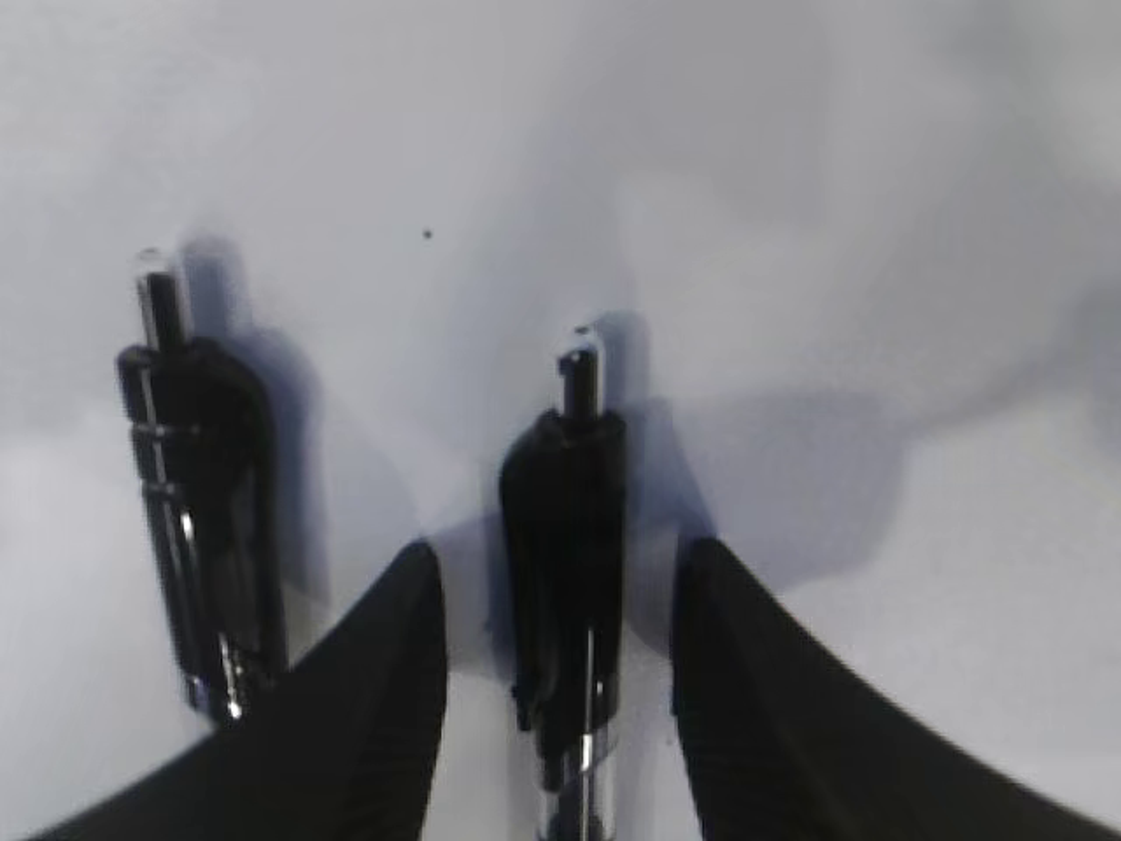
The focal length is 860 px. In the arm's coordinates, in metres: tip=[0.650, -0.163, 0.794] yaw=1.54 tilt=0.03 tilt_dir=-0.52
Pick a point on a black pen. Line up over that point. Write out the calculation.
Black pen: at (563, 486)
Spot straight below the gripper: (555, 567)
Error right in the picture ~ 0.000 m
Error up in the picture ~ 0.019 m
Picture right, in the arm's axes = (cos(yaw), sin(yaw)) = (cos(1.54), sin(1.54)) = (0.031, 1.000)
Picture up, in the arm's axes = (-sin(yaw), cos(yaw)) = (-1.000, 0.031)
Move = error right * picture right + error up * picture up = 0.000 * (0.031, 1.000) + 0.019 * (-1.000, 0.031) = (-0.019, 0.001) m
Goal = tip + move = (0.650, -0.163) + (-0.019, 0.001) = (0.631, -0.162) m
Length of the move = sqrt((-0.019)**2 + 0.001**2) = 0.019 m
Lined up to begin with (within 0.02 m)? 0.019 < 0.02, so yes
